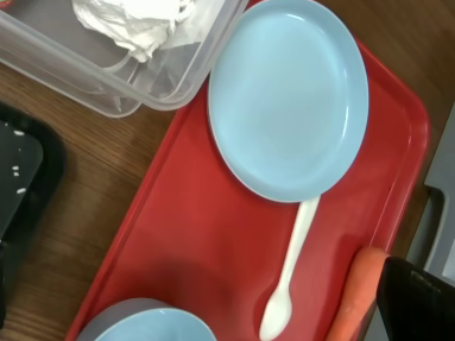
For someone opposite the camera, to bring the white spoon at pixel 277,316 closer to the orange carrot at pixel 358,295, should I say move it to your left or right? Answer: Left
After swapping the positions of the white spoon at pixel 277,316 and the orange carrot at pixel 358,295 in an editor, which side of the white spoon at pixel 277,316 is the orange carrot at pixel 358,295 on, left or right? Answer: Left
